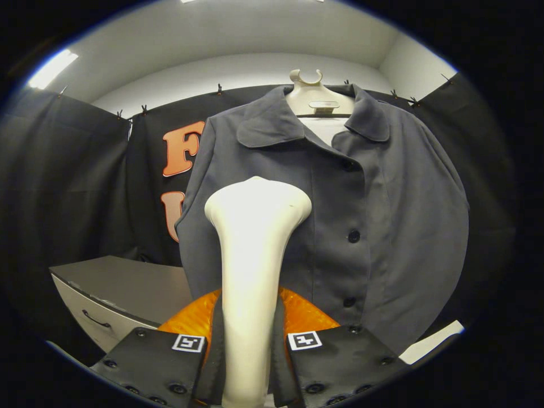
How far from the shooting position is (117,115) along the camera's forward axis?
2.652ft

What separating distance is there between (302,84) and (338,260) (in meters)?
0.338

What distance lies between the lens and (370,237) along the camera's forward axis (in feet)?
0.632

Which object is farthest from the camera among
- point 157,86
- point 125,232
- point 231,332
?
point 157,86

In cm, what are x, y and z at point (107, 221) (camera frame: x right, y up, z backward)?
(-89.9, -10.0, -72.1)

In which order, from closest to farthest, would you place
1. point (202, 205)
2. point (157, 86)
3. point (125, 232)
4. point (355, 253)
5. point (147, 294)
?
point (355, 253)
point (202, 205)
point (147, 294)
point (125, 232)
point (157, 86)

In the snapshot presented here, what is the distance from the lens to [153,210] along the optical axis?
917 mm

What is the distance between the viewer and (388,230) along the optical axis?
19.3 centimetres

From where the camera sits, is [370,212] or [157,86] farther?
[157,86]

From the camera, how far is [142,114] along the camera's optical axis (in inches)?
37.73

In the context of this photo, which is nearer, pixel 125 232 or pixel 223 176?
pixel 223 176

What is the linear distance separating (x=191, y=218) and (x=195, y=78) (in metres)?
1.488

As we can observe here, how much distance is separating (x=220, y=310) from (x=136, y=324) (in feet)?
0.845

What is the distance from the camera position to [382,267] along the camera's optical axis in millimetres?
185

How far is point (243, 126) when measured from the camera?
0.794 ft

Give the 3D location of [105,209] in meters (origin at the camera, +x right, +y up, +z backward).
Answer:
(-0.908, -0.026, -0.714)

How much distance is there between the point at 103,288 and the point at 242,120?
50.6 cm

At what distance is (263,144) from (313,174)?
7.4 centimetres

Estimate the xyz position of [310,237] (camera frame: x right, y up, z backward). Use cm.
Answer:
(4.4, -4.2, -20.1)

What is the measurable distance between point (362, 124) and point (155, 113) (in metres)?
1.316

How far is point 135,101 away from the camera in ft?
3.412

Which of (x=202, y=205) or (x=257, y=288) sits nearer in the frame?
(x=257, y=288)

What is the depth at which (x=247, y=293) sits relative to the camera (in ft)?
0.323
